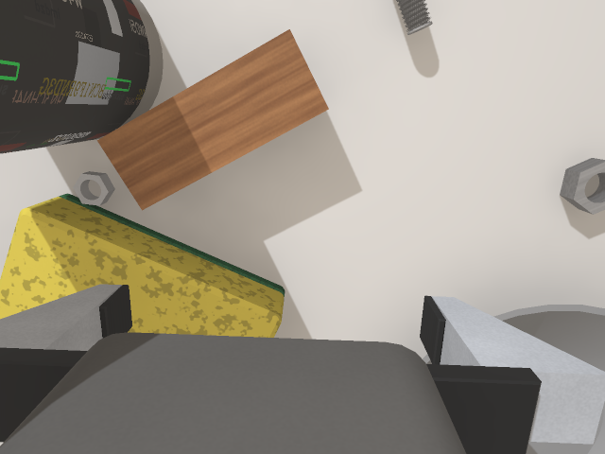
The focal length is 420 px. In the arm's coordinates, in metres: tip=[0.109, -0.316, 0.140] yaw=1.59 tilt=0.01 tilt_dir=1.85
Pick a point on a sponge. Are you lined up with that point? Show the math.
Sponge: pixel (137, 257)
Going straight down, the gripper lands at: (283, 261)
Error right in the image ≈ -0.054 m
Error up in the image ≈ 0.010 m
Image right, in the arm's axes = (cos(yaw), sin(yaw)) = (cos(1.59), sin(1.59)) = (-0.019, 1.000)
Image up, in the arm's axes = (-sin(yaw), cos(yaw)) = (-1.000, -0.019)
Move = error right * image right + error up * image up = -0.054 * (-0.019, 1.000) + 0.010 * (-1.000, -0.019) = (-0.009, -0.054) m
Target = tip + move = (0.109, -0.316) + (-0.009, -0.054) = (0.100, -0.370) m
Distance to move = sqrt((-0.009)^2 + (-0.054)^2) = 0.055 m
Lined up (within 0.02 m)? 0.055 >= 0.02, so no
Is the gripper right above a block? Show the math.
Block: pixel (215, 121)
Going straight down, the gripper lands at: (283, 261)
Error right in the image ≈ -0.024 m
Error up in the image ≈ 0.061 m
Image right, in the arm's axes = (cos(yaw), sin(yaw)) = (cos(1.59), sin(1.59)) = (-0.019, 1.000)
Image up, in the arm's axes = (-sin(yaw), cos(yaw)) = (-1.000, -0.019)
Move = error right * image right + error up * image up = -0.024 * (-0.019, 1.000) + 0.061 * (-1.000, -0.019) = (-0.061, -0.025) m
Target = tip + move = (0.109, -0.316) + (-0.061, -0.025) = (0.048, -0.341) m
Distance to move = sqrt((-0.061)^2 + (-0.025)^2) = 0.066 m
Lined up (within 0.02 m)? 0.066 >= 0.02, so no
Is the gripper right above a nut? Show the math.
Nut: pixel (85, 192)
Going straight down, the gripper lands at: (283, 261)
Error right in the image ≈ -0.084 m
Error up in the image ≈ 0.030 m
Image right, in the arm's axes = (cos(yaw), sin(yaw)) = (cos(1.59), sin(1.59)) = (-0.019, 1.000)
Image up, in the arm's axes = (-sin(yaw), cos(yaw)) = (-1.000, -0.019)
Move = error right * image right + error up * image up = -0.084 * (-0.019, 1.000) + 0.030 * (-1.000, -0.019) = (-0.028, -0.085) m
Target = tip + move = (0.109, -0.316) + (-0.028, -0.085) = (0.081, -0.401) m
Distance to move = sqrt((-0.028)^2 + (-0.085)^2) = 0.089 m
Lined up (within 0.02 m)? 0.089 >= 0.02, so no
